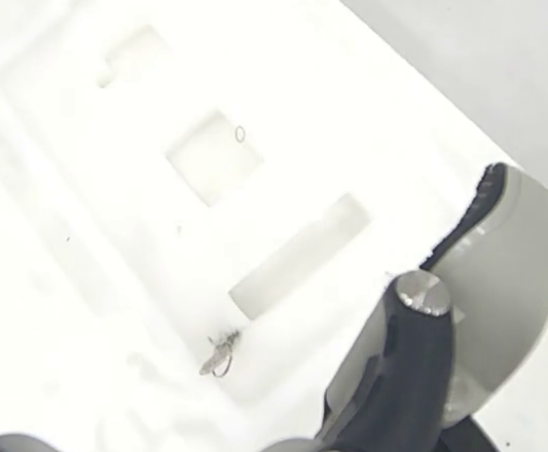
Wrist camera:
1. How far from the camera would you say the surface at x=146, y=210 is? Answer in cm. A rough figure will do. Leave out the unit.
31
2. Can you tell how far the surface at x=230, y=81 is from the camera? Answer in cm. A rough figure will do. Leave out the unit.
32
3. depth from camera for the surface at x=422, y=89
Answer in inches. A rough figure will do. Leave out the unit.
13
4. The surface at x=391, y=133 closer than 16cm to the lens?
No
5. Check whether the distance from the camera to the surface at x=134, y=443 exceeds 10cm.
Yes
